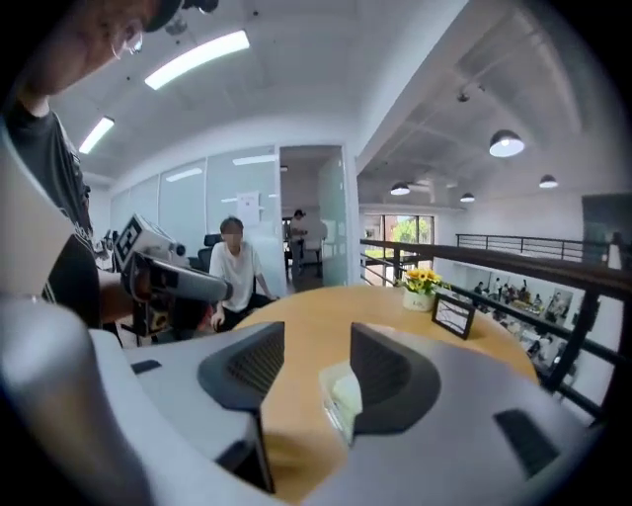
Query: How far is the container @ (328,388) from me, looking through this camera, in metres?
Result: 0.175 metres.
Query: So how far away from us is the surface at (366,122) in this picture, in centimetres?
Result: 126.9 centimetres or so.
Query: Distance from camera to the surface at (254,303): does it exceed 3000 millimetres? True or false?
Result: False
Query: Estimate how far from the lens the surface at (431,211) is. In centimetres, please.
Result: Approximately 399.4 centimetres.
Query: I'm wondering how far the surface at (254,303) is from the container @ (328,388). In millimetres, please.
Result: My estimate is 1310 millimetres.
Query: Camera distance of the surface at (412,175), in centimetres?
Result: The depth is 342.6 centimetres.
